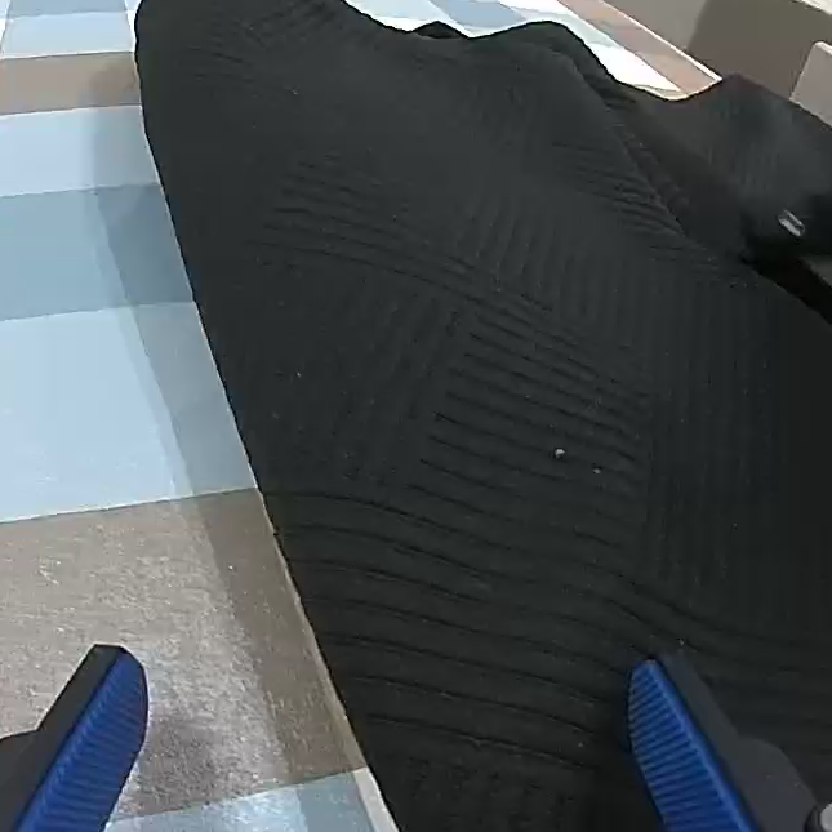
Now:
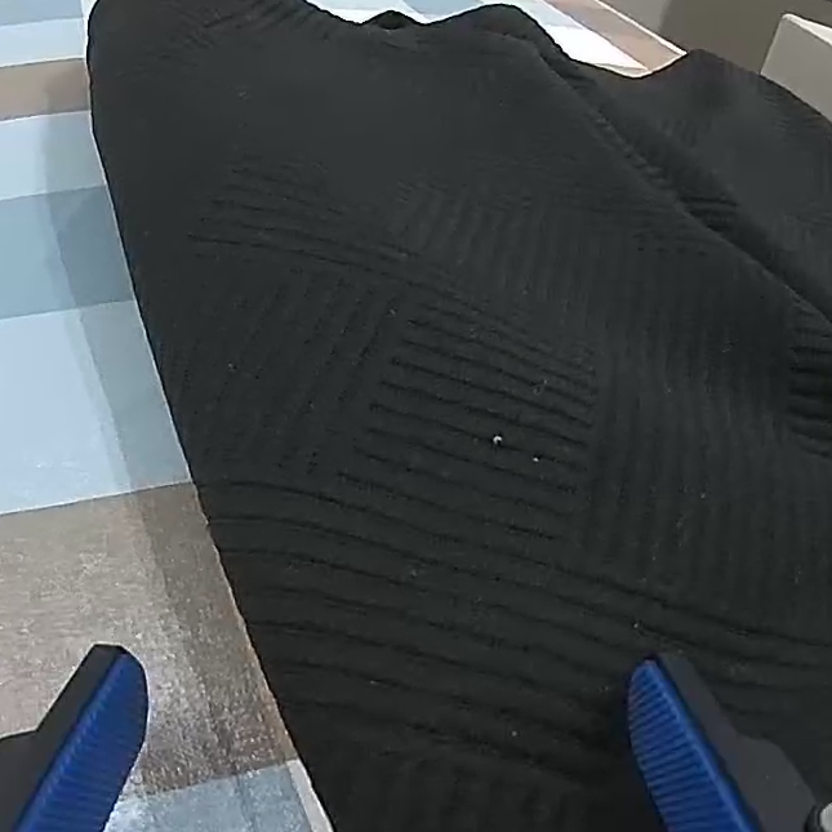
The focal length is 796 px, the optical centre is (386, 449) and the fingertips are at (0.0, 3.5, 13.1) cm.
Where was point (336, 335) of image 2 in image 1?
[400, 346]
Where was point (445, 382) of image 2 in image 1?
[505, 397]
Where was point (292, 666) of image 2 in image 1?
[362, 678]
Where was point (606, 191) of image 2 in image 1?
[652, 215]
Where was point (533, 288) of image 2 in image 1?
[585, 307]
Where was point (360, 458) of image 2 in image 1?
[425, 470]
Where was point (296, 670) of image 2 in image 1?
[366, 682]
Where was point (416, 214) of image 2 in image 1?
[471, 229]
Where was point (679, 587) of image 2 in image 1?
[723, 611]
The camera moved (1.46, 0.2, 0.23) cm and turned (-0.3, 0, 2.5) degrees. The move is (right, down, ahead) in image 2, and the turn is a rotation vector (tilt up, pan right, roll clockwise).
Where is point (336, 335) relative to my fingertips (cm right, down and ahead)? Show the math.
In image 1: (400, 346)
Lens distortion: small
Corrected for the turn = (400, 346) rotated by (0.3, 0, -2.5) degrees = (395, 341)
Parallax in x = 395 - 336 = 59 px
Pixels from centre = 395 - 386 = 9 px
Depth = (focal length · move right - pixels from centre · move ahead) / parallax = (796 · 1.46 - 9 · 0.23) / 59 = (1162.16 - 2.07) / 59 = 1160.09 / 59 = 19.7 cm
Right of the camera = (x - centre x) · depth / focal length = (336 - 386) · 19.7 / 796 = -1.2 cm
Down from the camera = (y - centre y) · depth / focal length = (335 - 449) · 19.7 / 796 = -2.8 cm
From the fingertips = (right, down, depth) - fingertips = (-1.2, -2.8, 19.7) - (0.0, 3.5, 13.1) = (-1.2, -6.3, 6.6) cm
Between the fingers? no
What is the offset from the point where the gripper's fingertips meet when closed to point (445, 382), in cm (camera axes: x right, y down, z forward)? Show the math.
In image 1: (505, 397)
Lens distortion: small
Corrected for the turn = (505, 397) rotated by (0.3, 0, -2.5) degrees = (503, 388)
Parallax in x = 503 - 445 = 58 px
Pixels from centre = 503 - 386 = 117 px
Depth = (focal length · move right - pixels from centre · move ahead) / parallax = (796 · 1.46 - 117 · 0.23) / 58 = (1162.16 - 26.91) / 58 = 1135.25 / 58 = 19.6 cm
Right of the camera = (x - centre x) · depth / focal length = (445 - 386) · 19.6 / 796 = 1.5 cm
Down from the camera = (y - centre y) · depth / focal length = (382 - 449) · 19.6 / 796 = -1.6 cm
From the fingertips = (right, down, depth) - fingertips = (1.5, -1.6, 19.6) - (0.0, 3.5, 13.1) = (1.5, -5.1, 6.5) cm
Between the fingers? no
